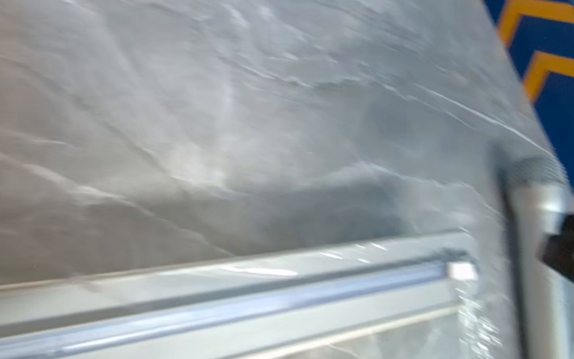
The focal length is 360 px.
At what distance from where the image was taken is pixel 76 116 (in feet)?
0.720

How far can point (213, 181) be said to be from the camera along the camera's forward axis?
26.3 centimetres

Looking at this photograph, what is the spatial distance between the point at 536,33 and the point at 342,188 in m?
0.423

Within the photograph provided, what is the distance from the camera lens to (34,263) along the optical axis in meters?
0.184

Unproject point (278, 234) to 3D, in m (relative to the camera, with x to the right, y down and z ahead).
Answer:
(-0.009, 0.041, 0.282)

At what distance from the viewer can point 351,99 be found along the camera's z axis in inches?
14.40

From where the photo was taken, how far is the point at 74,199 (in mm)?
205

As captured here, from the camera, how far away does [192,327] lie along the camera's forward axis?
0.171m

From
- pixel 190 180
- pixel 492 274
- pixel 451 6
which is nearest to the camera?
pixel 190 180

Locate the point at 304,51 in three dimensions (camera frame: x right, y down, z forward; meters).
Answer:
(0.012, -0.112, 0.350)

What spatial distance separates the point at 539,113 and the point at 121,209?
0.601 m

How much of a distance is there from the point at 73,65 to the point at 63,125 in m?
0.043

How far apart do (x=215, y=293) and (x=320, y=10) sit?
0.297 meters

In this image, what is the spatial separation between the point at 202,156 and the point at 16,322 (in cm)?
16.1

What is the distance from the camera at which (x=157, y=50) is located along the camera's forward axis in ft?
0.872

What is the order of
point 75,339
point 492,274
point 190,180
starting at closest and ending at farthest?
point 75,339
point 190,180
point 492,274

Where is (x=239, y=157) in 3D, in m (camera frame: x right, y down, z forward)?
(-0.039, -0.016, 0.281)

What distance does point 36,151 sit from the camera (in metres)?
0.200

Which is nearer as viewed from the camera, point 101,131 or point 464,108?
point 101,131

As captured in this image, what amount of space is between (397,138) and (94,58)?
0.944ft

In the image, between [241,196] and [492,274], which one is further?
[492,274]

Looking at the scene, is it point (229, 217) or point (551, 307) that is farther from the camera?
point (551, 307)

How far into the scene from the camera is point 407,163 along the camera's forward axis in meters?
0.384
